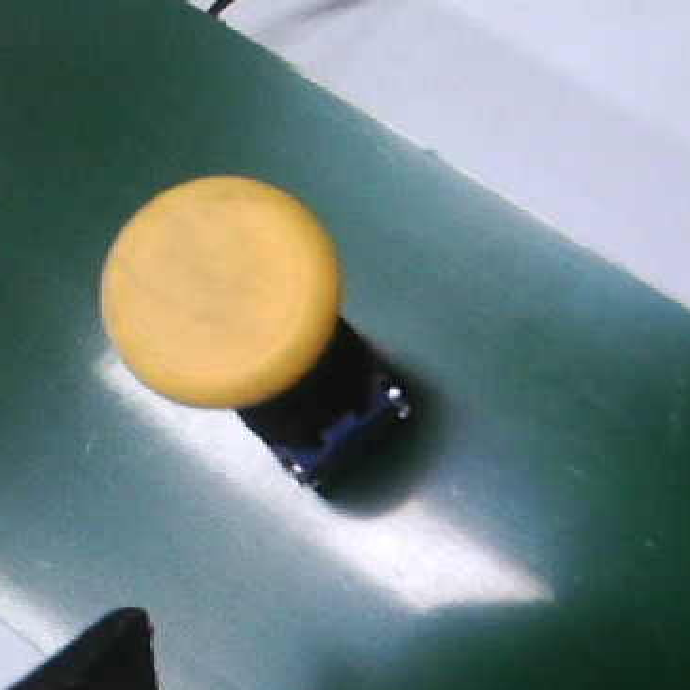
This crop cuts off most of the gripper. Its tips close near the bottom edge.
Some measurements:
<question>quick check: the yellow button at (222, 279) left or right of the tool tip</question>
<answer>left</answer>
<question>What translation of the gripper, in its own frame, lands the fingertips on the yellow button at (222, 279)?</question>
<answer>left: 3.8 centimeters, up: 4.2 centimeters and forward: 3.5 centimeters</answer>
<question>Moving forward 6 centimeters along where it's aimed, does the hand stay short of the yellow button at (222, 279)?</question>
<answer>no</answer>
